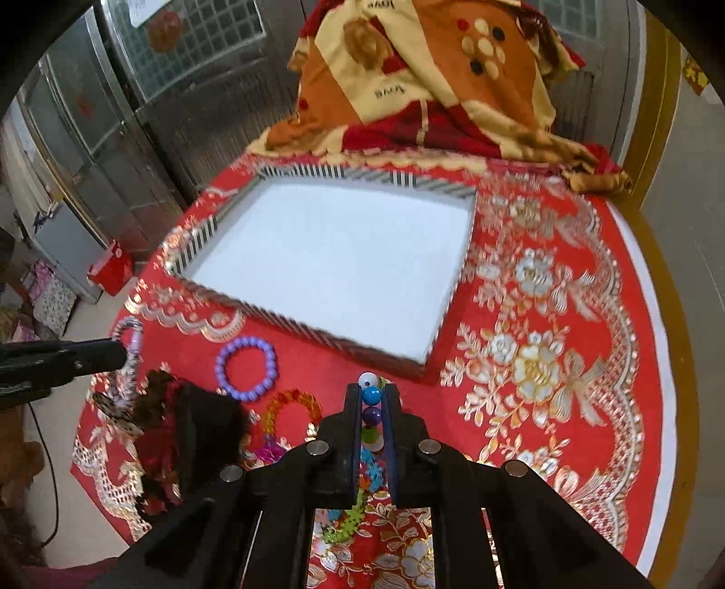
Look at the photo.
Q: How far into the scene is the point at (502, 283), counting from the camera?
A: It's 25.6 cm away.
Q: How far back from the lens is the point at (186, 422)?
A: It's about 18.0 cm away.
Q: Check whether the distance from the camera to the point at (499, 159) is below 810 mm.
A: yep
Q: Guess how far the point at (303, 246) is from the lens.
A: About 31.6 cm.
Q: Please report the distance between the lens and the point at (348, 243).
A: Looks like 30.8 cm.
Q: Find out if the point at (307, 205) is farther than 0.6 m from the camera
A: nope
